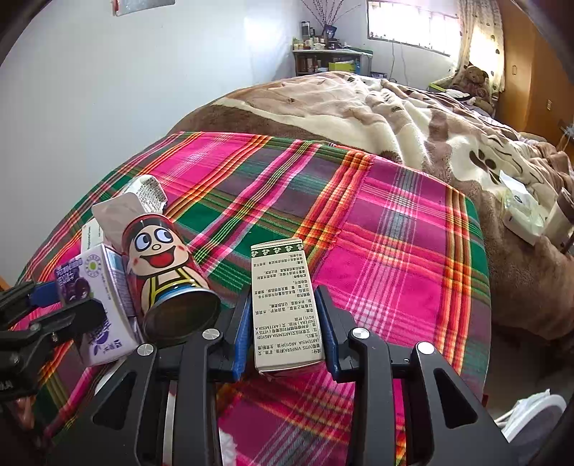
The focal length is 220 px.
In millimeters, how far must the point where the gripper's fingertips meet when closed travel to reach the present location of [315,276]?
32

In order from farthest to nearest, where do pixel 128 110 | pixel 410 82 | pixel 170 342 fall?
pixel 410 82
pixel 128 110
pixel 170 342

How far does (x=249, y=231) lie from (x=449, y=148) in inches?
19.54

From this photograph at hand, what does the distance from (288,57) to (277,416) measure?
240.3 cm

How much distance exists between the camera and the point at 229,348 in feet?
0.238

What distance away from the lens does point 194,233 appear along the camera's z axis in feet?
0.624

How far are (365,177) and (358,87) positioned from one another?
907 millimetres

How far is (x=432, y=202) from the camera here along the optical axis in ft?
0.636

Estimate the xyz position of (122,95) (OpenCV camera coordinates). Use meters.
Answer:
(-0.833, -0.752, 0.735)

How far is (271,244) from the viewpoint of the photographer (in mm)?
124

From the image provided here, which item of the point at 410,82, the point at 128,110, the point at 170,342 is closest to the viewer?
the point at 170,342

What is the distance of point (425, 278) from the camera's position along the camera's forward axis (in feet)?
0.451

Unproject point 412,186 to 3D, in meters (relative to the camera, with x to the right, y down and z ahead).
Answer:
(0.145, -0.058, 0.210)

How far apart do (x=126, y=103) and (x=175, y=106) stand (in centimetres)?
33.3

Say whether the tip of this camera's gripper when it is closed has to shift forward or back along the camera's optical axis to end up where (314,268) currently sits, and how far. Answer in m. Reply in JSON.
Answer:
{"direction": "forward", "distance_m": 0.026}

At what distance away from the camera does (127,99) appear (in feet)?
2.557

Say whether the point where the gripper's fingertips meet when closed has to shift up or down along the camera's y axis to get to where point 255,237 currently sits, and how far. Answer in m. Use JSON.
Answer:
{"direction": "up", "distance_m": 0.038}

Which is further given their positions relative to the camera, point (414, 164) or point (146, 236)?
point (414, 164)

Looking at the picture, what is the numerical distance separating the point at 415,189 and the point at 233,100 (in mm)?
558

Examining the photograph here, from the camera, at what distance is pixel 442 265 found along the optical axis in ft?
0.468

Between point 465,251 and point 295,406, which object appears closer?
point 295,406

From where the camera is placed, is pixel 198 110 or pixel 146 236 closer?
pixel 146 236

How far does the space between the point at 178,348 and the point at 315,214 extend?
15.2 cm

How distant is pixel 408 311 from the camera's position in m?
0.124

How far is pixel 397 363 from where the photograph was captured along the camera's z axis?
6.3cm

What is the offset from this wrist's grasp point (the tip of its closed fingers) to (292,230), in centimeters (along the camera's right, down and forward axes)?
(0.8, -4.4, 5.4)

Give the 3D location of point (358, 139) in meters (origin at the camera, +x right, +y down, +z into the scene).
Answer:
(0.164, -0.213, 0.418)
